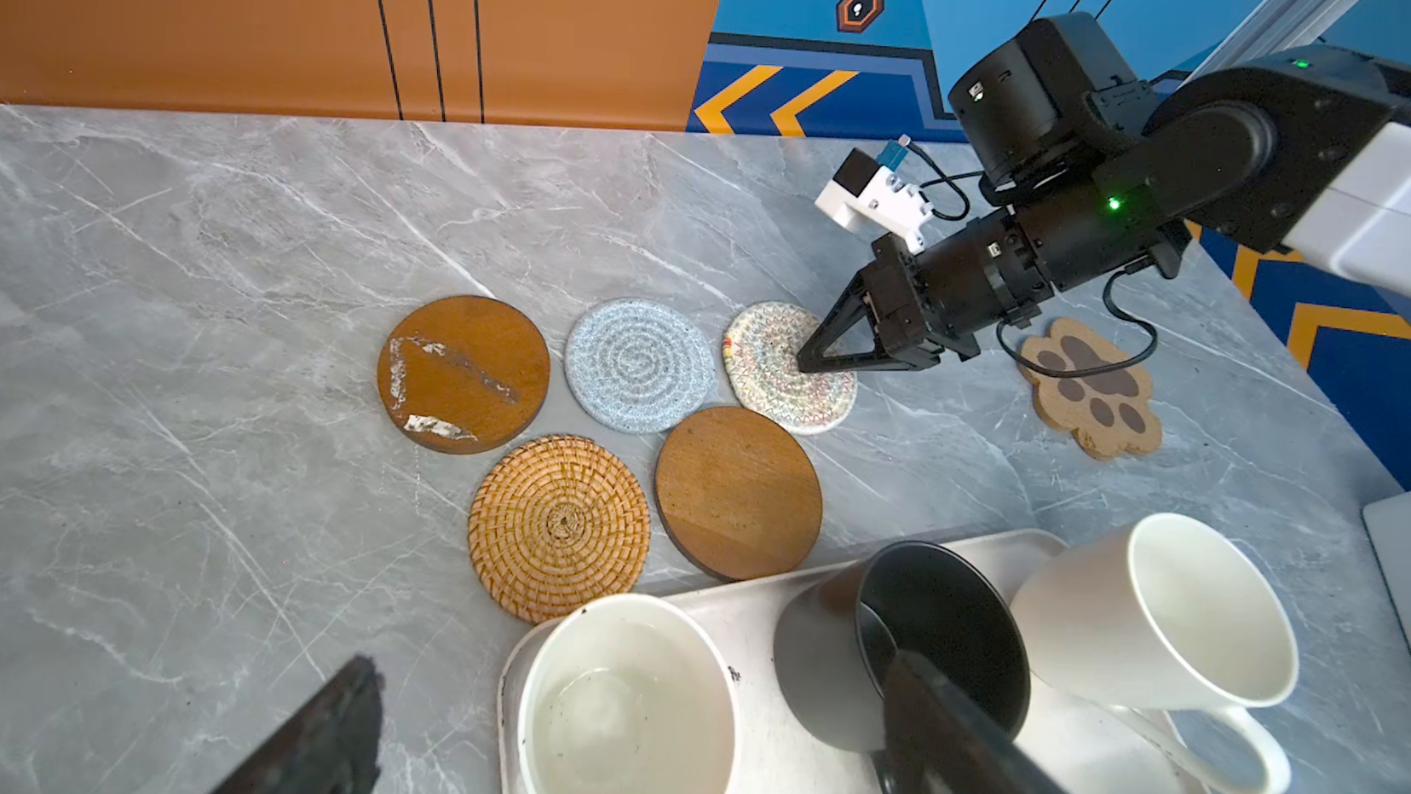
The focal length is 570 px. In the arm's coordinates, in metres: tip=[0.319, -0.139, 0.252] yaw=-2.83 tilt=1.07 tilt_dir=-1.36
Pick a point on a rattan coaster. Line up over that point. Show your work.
Rattan coaster: pixel (562, 515)
Where the gripper would land: (544, 752)
Offset right in the picture ≈ 0.003 m
Offset up in the picture ≈ 0.113 m
Picture right, in the arm's axes = (cos(yaw), sin(yaw)) = (cos(-2.83), sin(-2.83)) = (-0.952, -0.307)
Picture up, in the arm's axes = (-sin(yaw), cos(yaw)) = (0.307, -0.952)
Move = offset right * picture right + offset up * picture up = 0.003 * (-0.952, -0.307) + 0.113 * (0.307, -0.952) = (0.032, -0.108) m
Goal = tip + move = (0.319, -0.139) + (0.032, -0.108) = (0.351, -0.247) m
Distance to move = sqrt(0.032^2 + (-0.108)^2) = 0.113 m
Lined up before moving (within 0.02 m)? 0.113 >= 0.02, so no
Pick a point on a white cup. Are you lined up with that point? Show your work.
White cup: pixel (1181, 618)
Where the gripper would land: (544, 752)
Offset right in the picture ≈ 0.334 m
Offset up in the picture ≈ 0.052 m
Picture right, in the arm's axes = (cos(yaw), sin(yaw)) = (cos(-2.83), sin(-2.83)) = (-0.952, -0.307)
Picture up, in the arm's axes = (-sin(yaw), cos(yaw)) = (0.307, -0.952)
Move = offset right * picture right + offset up * picture up = 0.334 * (-0.952, -0.307) + 0.052 * (0.307, -0.952) = (-0.302, -0.152) m
Goal = tip + move = (0.319, -0.139) + (-0.302, -0.152) = (0.017, -0.291) m
Distance to move = sqrt((-0.302)^2 + (-0.152)^2) = 0.338 m
Lined up (within 0.02 m)? 0.338 >= 0.02, so no
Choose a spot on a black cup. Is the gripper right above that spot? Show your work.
Black cup: pixel (914, 600)
Where the gripper would land: (544, 752)
Offset right in the picture ≈ 0.189 m
Offset up in the picture ≈ 0.060 m
Picture right, in the arm's axes = (cos(yaw), sin(yaw)) = (cos(-2.83), sin(-2.83)) = (-0.952, -0.307)
Picture up, in the arm's axes = (-sin(yaw), cos(yaw)) = (0.307, -0.952)
Move = offset right * picture right + offset up * picture up = 0.189 * (-0.952, -0.307) + 0.060 * (0.307, -0.952) = (-0.162, -0.115) m
Goal = tip + move = (0.319, -0.139) + (-0.162, -0.115) = (0.157, -0.254) m
Distance to move = sqrt((-0.162)^2 + (-0.115)^2) = 0.199 m
Lined up (within 0.02 m)? 0.199 >= 0.02, so no
